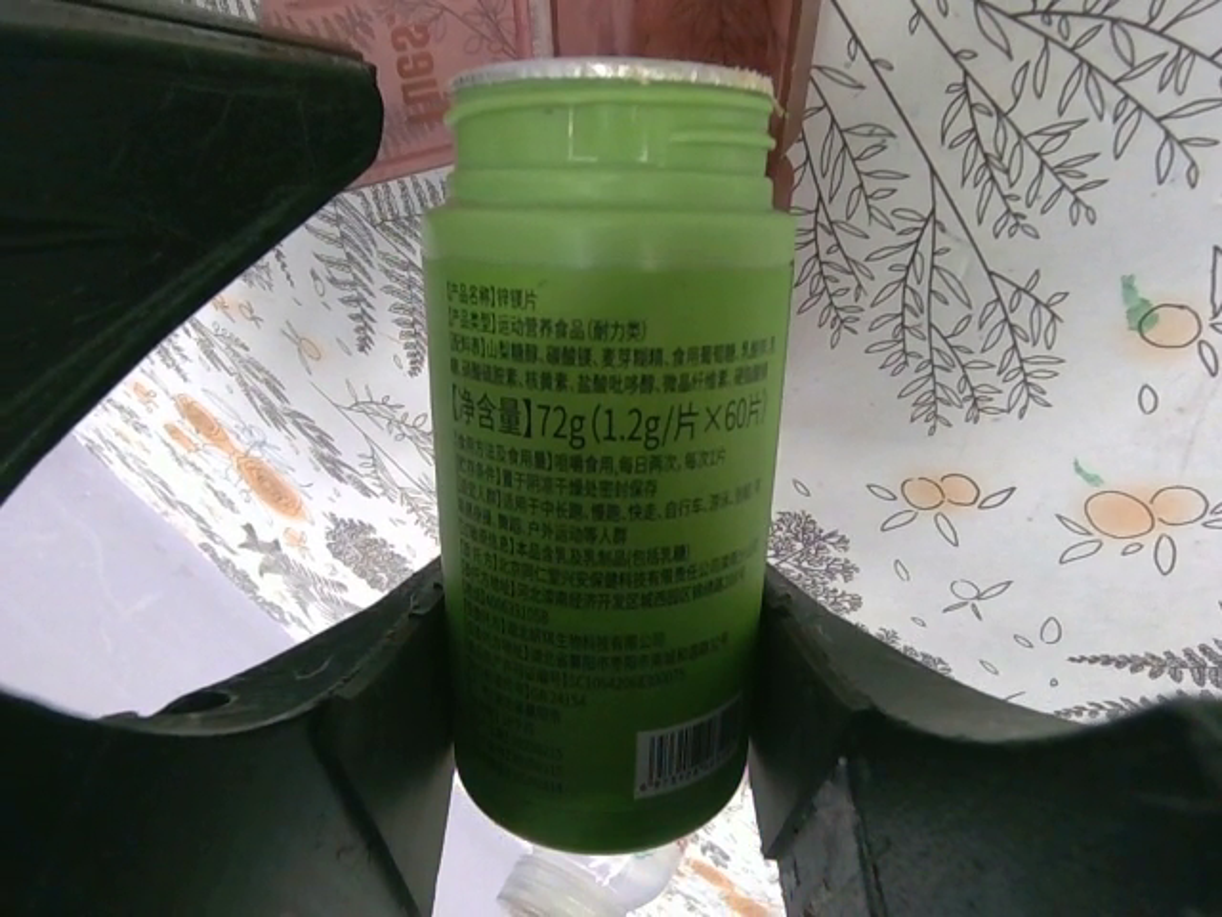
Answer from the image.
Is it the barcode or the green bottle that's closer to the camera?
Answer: The green bottle.
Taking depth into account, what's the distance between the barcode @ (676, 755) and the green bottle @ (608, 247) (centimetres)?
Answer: About 6.8 centimeters.
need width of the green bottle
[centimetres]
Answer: About 4.5 centimeters.
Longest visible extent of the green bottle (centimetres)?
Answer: About 10.1 centimeters.
